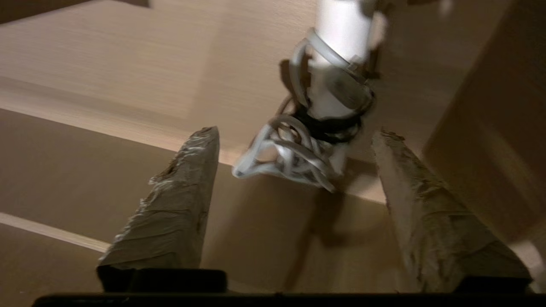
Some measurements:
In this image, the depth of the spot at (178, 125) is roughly 301 mm.
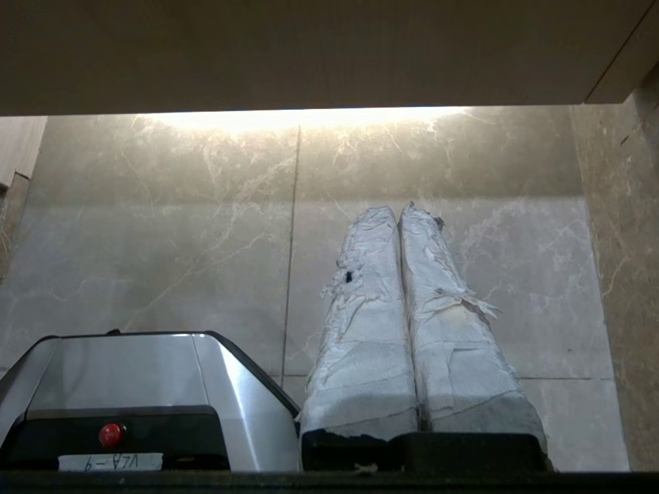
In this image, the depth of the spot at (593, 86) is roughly 591 mm.
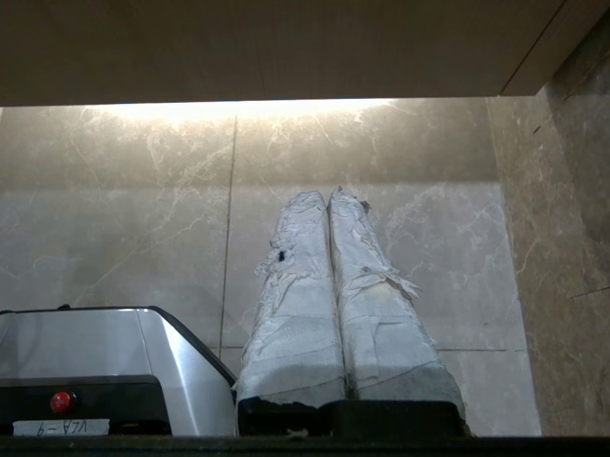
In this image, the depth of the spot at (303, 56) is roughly 564 mm.
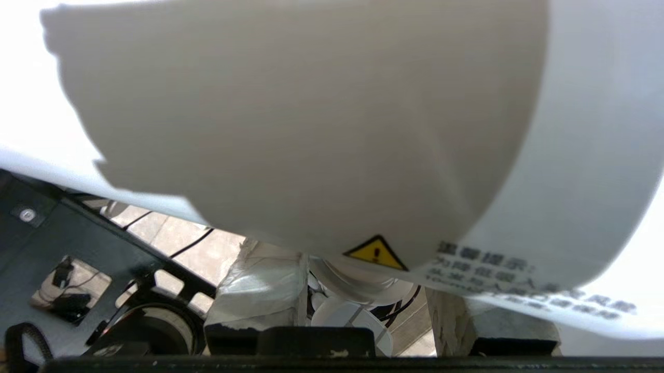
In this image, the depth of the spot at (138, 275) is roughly 358 mm.
